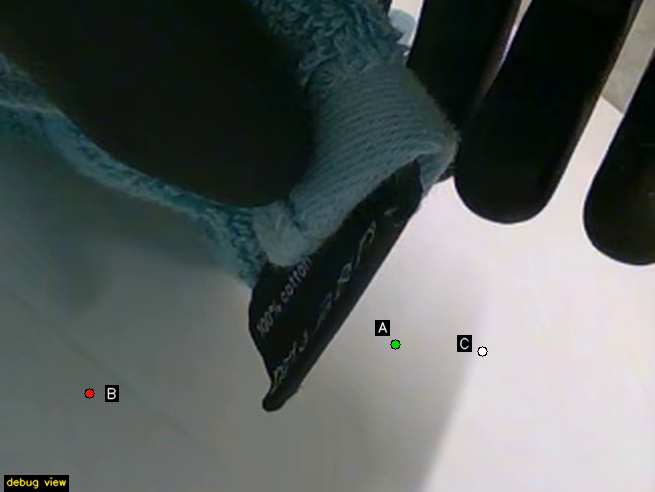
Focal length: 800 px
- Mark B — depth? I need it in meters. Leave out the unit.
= 0.155
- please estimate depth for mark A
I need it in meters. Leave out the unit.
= 0.224
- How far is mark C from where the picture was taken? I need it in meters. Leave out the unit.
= 0.250
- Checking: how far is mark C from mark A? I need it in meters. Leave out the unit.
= 0.040
